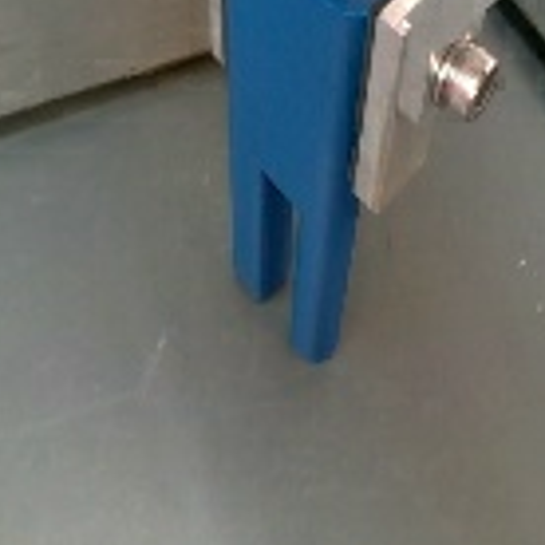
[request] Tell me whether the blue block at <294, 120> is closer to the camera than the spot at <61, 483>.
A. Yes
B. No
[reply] A. Yes
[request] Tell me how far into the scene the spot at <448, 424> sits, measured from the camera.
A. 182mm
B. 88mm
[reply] A. 182mm
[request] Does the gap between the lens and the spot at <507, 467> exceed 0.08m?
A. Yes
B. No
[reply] A. Yes
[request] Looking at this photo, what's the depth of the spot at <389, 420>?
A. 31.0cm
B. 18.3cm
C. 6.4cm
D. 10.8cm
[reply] B. 18.3cm
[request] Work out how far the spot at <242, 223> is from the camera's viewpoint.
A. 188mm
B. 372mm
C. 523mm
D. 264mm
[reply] A. 188mm
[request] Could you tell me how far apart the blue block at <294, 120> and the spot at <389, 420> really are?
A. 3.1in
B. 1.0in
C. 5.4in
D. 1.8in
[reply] A. 3.1in
